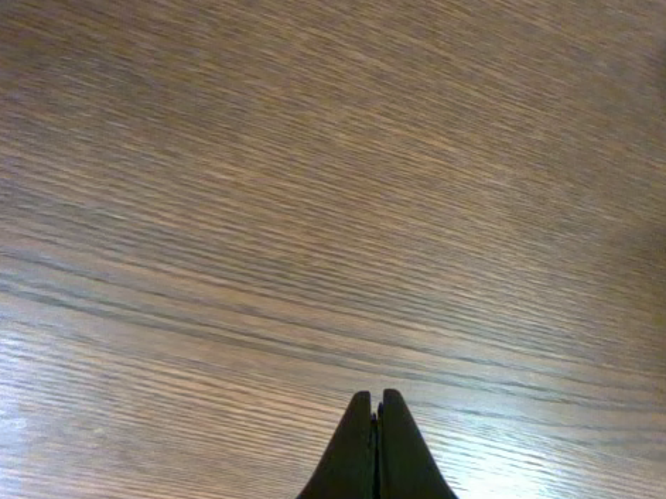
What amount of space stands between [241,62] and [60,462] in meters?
0.15

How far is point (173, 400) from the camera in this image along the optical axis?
16.7 cm

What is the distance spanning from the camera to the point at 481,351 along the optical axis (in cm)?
17.1

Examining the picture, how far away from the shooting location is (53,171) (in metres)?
0.15

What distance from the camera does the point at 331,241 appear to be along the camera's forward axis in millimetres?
162

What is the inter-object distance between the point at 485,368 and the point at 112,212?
0.14 m

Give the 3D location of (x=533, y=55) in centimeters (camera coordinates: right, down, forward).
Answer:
(7.2, -6.9, 15.7)

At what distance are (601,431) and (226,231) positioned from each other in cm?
16.9

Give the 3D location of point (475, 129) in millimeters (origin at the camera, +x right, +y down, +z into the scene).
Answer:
(51, -43, 160)

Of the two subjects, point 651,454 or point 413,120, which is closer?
point 413,120

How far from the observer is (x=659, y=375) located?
0.580 ft

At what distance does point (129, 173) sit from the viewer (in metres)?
0.16

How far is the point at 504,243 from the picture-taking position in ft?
0.54

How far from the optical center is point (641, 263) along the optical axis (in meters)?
0.17

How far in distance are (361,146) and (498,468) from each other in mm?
138

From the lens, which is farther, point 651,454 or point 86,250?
point 651,454

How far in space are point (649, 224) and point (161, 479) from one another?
208mm

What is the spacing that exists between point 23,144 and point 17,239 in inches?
1.18

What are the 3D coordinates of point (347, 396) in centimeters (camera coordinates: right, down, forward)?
(0.6, 5.5, 17.0)

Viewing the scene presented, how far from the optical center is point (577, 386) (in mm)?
175
